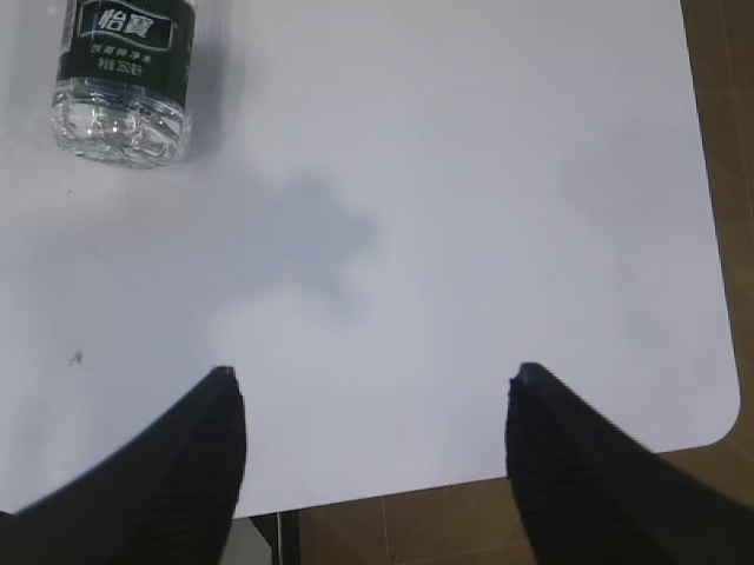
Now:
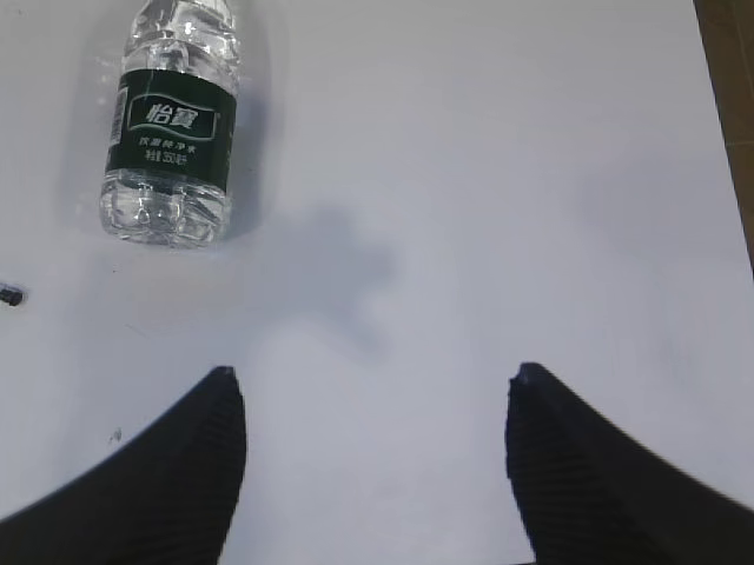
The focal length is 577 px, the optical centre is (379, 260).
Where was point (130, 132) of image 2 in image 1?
[81, 39]
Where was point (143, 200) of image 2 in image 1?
[96, 113]
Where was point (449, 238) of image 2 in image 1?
[413, 167]
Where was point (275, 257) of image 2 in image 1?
[236, 180]
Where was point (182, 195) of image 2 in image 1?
[138, 109]
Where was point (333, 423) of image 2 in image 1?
[294, 346]
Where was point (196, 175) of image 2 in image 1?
[152, 88]
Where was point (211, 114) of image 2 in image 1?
[167, 23]
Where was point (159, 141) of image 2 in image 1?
[112, 49]
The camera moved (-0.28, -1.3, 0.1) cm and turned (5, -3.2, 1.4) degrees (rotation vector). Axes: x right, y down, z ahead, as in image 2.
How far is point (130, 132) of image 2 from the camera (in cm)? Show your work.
Same point in image 1: (81, 39)
Lens distortion: small
With the camera's turn undone = (81, 39) rotated by (-5, 3.2, -1.4) degrees = (124, 106)
Disparity in y = 106 - 132 = -26 px
Pixels from centre = 106 - 260 = -154 px
Depth = (focal length * move down - pixels from centre * move ahead) / disparity = (577 * (-1.3) - (-154) * 0.1) / (-26) = (-750.1 - (-15.4)) / (-26) = -734.7 / (-26) = 28.3 cm
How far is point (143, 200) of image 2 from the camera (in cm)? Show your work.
Same point in image 1: (96, 113)
Lens distortion: small
With the camera's turn undone = (96, 113) rotated by (-5, 3.2, -1.4) degrees = (137, 175)
Disparity in y = 175 - 200 = -25 px
Pixels from centre = 175 - 260 = -85 px
Depth = (focal length * move down - pixels from centre * move ahead) / disparity = (577 * (-1.3) - (-85) * 0.1) / (-25) = (-750.1 - (-8.5)) / (-25) = -741.6 / (-25) = 29.7 cm
